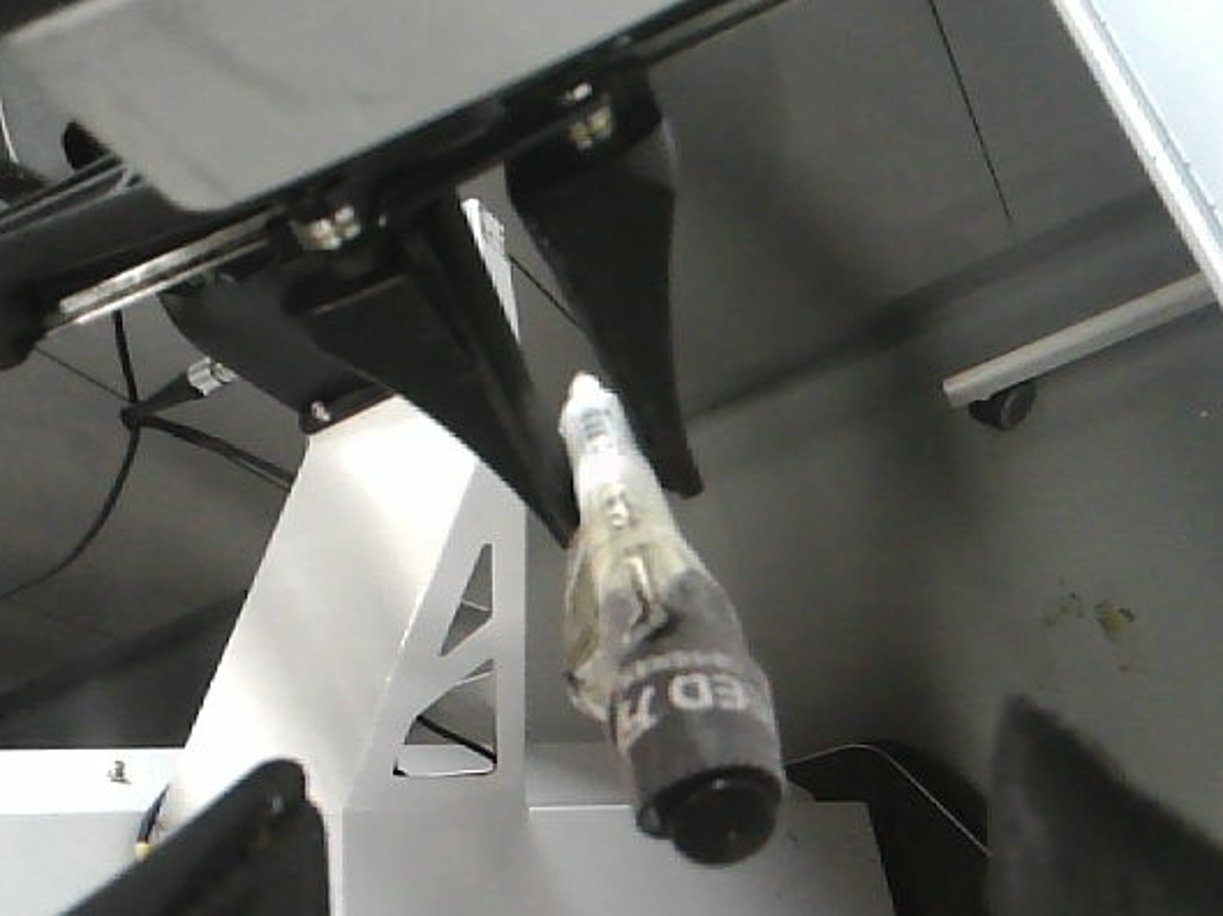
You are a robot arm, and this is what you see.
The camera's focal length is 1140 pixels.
<question>which one closer to camera, the white metal stand or the cap?
a. the white metal stand
b. the cap</question>
<answer>b</answer>
<question>What's the grasp width for the cap?</question>
<answer>14 millimeters.</answer>
